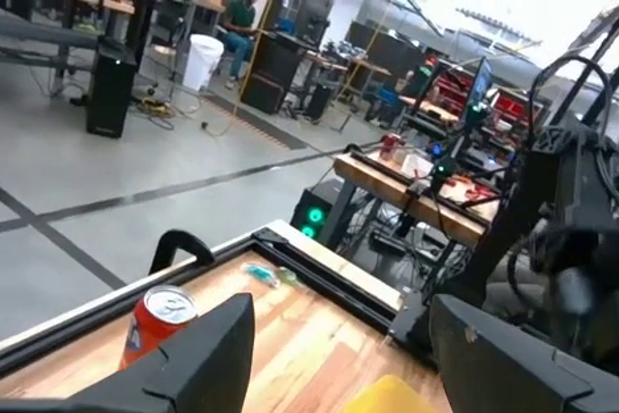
Looking down the gripper's axis, how far ahead of the tips is the red can seen at (x=165, y=309) (meters)? Number only.
0.285
Which way should the end effector shift to line up with the red can seen at (x=165, y=309), left or right?
left
